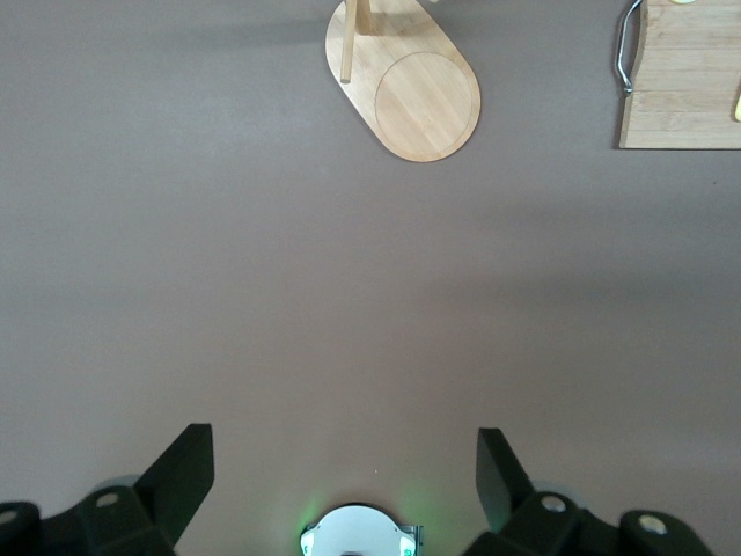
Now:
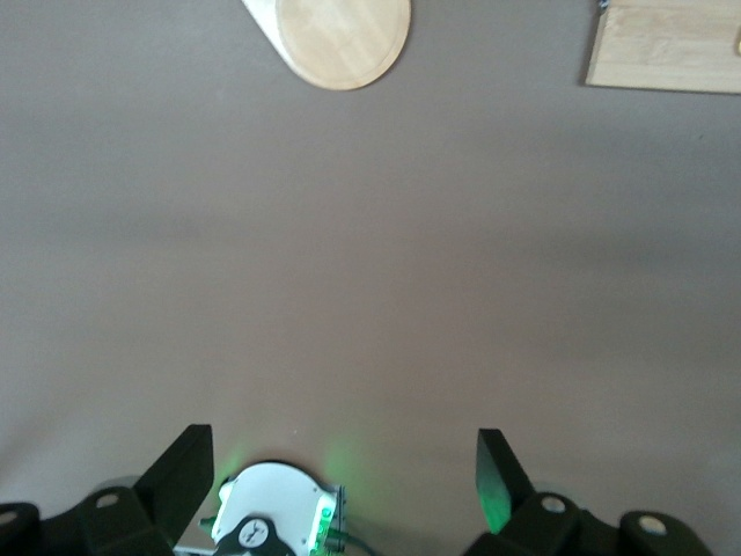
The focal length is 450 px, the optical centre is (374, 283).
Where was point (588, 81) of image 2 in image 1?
[621, 145]
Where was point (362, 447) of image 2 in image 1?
[440, 483]
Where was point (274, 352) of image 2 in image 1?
[359, 393]
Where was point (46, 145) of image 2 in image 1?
[169, 219]
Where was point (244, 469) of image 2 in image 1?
[326, 514]
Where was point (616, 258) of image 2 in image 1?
[658, 286]
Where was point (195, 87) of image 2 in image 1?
[302, 165]
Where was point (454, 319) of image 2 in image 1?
[522, 350]
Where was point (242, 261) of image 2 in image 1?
[334, 310]
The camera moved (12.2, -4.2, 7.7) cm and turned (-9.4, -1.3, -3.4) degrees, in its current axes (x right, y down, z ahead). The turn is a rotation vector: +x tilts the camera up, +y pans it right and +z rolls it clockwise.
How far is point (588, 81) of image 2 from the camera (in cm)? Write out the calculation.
In image 1: (621, 145)
Lens distortion: small
Without the rotation = (621, 145) rotated by (9.4, 1.3, 3.4) degrees = (662, 74)
Parallax in x = 662 - 588 = 74 px
Pixels from centre = 662 - 374 = 288 px
Depth = (focal length · move right - pixels from centre · move ahead) / parallax = (450 · 12.2 - 288 · 7.7) / 74 = (5490 - 2217.6) / 74 = 3272.4 / 74 = 44.2 cm
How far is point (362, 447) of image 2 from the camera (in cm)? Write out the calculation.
In image 1: (440, 483)
Lens distortion: small
Without the rotation = (440, 483) rotated by (9.4, 1.3, 3.4) degrees = (437, 404)
Parallax in x = 437 - 362 = 75 px
Pixels from centre = 437 - 374 = 63 px
Depth = (focal length · move right - pixels from centre · move ahead) / parallax = (450 · 12.2 - 63 · 7.7) / 75 = (5490 - 485.1) / 75 = 5004.9 / 75 = 66.7 cm
